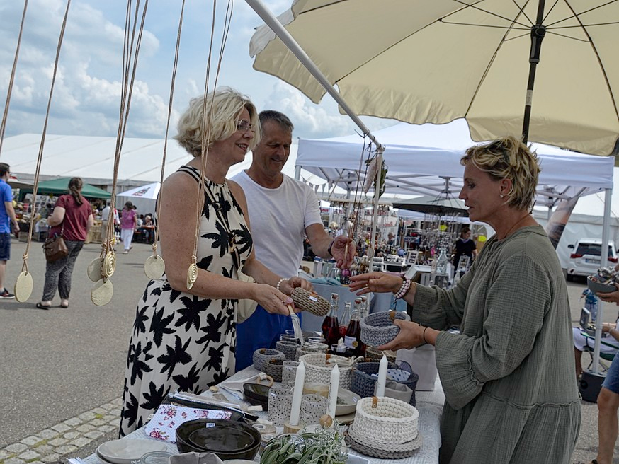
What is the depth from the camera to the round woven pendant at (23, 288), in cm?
102.0
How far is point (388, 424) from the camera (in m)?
1.440
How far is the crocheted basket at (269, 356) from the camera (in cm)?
208.0
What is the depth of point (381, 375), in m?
1.652
